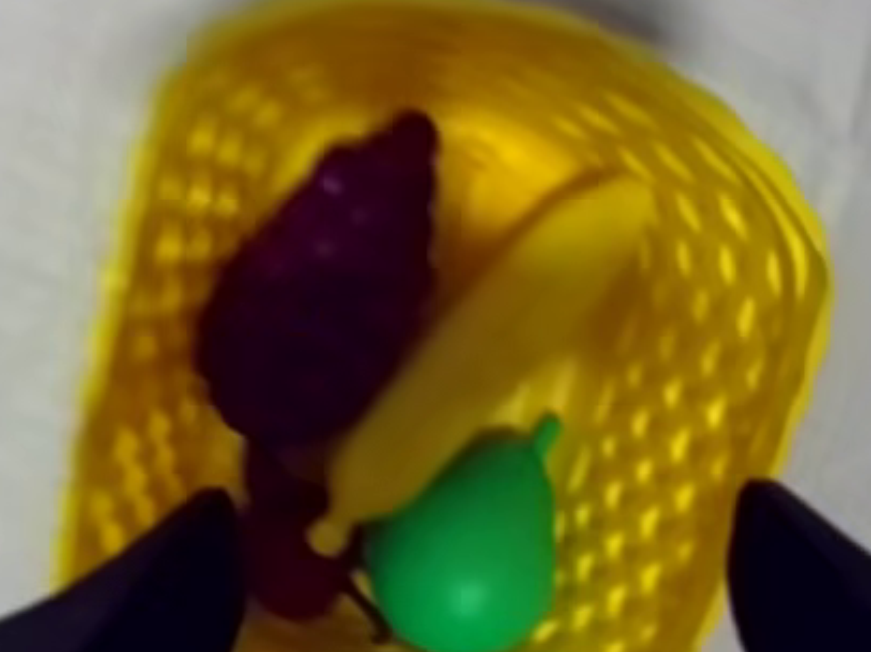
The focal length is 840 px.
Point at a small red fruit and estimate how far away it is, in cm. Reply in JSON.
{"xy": [288, 554], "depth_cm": 24.9}
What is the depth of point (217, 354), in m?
0.223
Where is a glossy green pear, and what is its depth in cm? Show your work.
Pixel: (468, 554)
Edges: (366, 532), (554, 539)
Apparent size = √((554 − 366)² + (539 − 532)²) = 188 px
True size ≈ 6.1 cm
Depth = focal length × true size / apparent size = 840 × 6.1 / 188 = 27.3 cm
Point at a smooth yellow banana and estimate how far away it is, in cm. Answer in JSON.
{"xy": [494, 335], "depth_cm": 26.3}
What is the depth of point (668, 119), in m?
0.205
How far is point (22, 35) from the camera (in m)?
0.239
